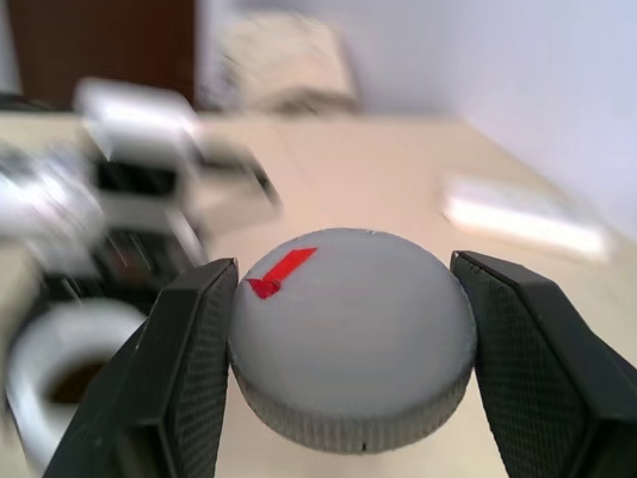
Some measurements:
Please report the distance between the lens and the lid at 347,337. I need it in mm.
86 mm.

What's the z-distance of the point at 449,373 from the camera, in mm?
80 mm.

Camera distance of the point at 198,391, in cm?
6.9 cm.

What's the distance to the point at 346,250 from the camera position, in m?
0.103 m.

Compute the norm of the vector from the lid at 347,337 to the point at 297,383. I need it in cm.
1.3 cm.

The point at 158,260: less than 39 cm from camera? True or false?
True.

